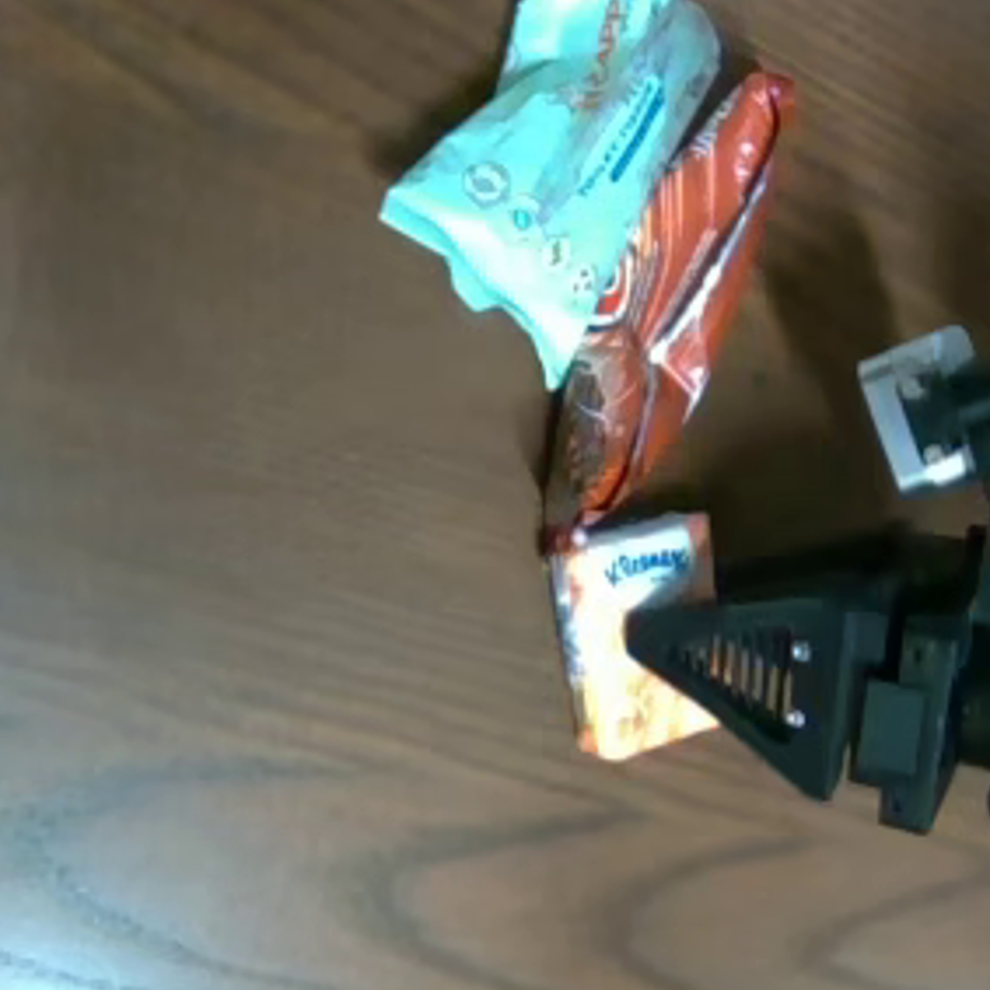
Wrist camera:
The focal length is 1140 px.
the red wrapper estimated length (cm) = 16
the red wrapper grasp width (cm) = 4
